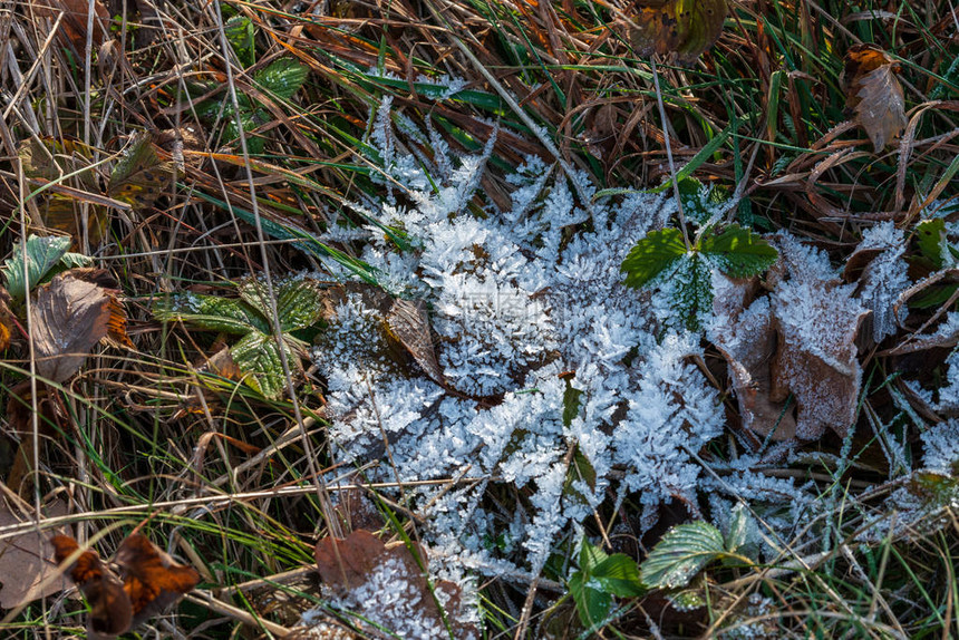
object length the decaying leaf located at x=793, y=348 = 3.0 inches.
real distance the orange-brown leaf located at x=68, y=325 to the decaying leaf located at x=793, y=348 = 10.9 inches.
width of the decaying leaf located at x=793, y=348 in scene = 2.0 inches.
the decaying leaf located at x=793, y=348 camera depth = 14.0 inches.
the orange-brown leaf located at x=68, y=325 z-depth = 14.1 inches.
